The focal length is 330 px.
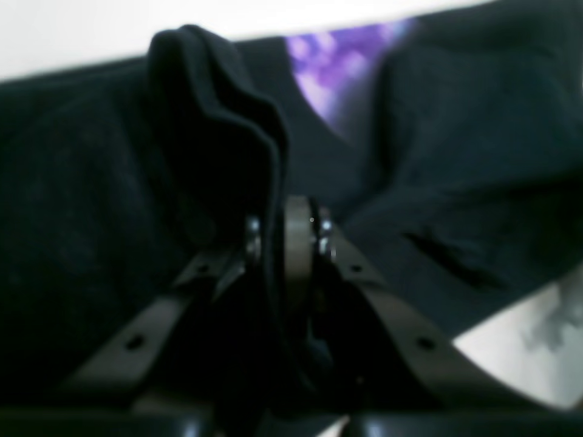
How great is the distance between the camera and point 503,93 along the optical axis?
213mm

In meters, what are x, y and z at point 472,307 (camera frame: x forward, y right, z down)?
(0.188, 0.102, 0.050)

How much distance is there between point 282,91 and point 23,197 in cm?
11.4

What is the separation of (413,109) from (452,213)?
6.1 cm

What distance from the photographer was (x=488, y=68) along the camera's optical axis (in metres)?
0.214

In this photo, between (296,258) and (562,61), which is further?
(562,61)

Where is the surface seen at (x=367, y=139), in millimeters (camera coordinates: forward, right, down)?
(175, 40, -41)

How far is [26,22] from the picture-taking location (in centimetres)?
12.3

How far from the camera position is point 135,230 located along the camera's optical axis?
113mm

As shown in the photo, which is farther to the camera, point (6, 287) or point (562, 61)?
point (562, 61)

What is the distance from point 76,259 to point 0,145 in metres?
0.043

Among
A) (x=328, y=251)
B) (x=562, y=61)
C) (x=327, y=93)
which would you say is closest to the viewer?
(x=328, y=251)

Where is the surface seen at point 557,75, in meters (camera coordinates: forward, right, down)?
(0.234, 0.186, -0.100)

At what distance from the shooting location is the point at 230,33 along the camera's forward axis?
0.154 metres

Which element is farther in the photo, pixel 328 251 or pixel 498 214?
pixel 498 214

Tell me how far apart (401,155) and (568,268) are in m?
0.139

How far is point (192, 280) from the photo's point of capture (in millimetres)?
80

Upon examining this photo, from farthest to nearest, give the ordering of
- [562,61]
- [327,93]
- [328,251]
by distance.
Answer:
[562,61] > [327,93] > [328,251]

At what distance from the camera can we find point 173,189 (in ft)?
0.390

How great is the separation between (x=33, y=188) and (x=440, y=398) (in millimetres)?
124

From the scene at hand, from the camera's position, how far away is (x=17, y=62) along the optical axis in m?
0.120

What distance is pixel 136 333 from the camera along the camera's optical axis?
0.204ft
